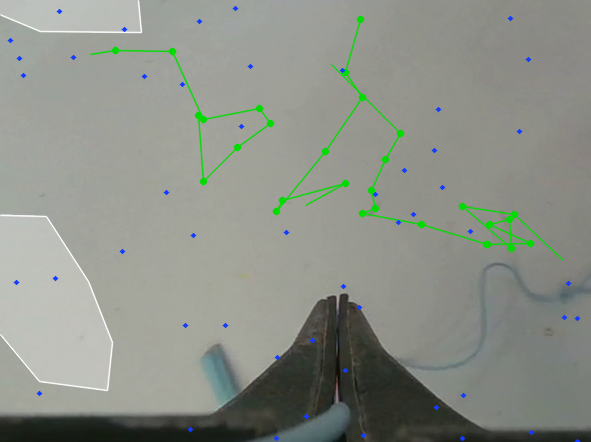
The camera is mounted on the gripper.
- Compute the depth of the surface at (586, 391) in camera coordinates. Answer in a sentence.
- Judging by eye, the surface at (586, 391) is 248 mm from the camera.
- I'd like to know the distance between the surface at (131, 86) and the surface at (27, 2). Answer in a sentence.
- The surface at (27, 2) lies at a distance from the surface at (131, 86) of about 88 mm.
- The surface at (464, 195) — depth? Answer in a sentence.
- From the lens, the surface at (464, 195) is about 286 mm away.
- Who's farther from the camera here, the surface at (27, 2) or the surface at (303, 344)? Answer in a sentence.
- In this photo, of the surface at (27, 2) and the surface at (303, 344), the more distant one is the surface at (27, 2).
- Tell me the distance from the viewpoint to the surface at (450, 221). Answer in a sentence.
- The picture puts the surface at (450, 221) at a depth of 282 mm.
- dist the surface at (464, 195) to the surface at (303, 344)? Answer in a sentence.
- As the crow flies, the surface at (464, 195) to the surface at (303, 344) is 200 mm.
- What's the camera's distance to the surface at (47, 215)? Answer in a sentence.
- The surface at (47, 215) has a depth from the camera of 300 mm.
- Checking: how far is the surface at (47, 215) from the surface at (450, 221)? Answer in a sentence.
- The surface at (450, 221) lies at a distance from the surface at (47, 215) of about 207 mm.
